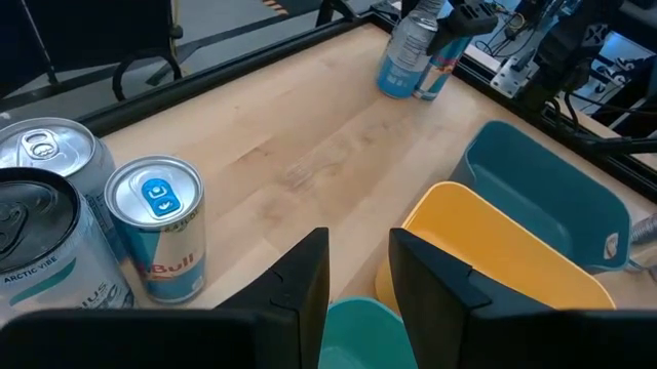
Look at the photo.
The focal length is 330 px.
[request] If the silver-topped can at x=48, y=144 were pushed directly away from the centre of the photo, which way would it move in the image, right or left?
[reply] left
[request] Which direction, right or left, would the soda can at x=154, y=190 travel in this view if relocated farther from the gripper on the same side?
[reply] left
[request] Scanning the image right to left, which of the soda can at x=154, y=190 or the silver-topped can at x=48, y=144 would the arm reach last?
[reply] the silver-topped can
